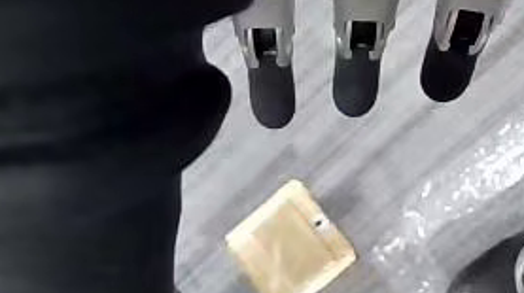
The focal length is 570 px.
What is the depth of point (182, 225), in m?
0.641
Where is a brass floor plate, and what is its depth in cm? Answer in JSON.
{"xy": [288, 248], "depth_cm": 61.4}
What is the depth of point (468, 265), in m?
0.566
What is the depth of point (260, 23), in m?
0.147
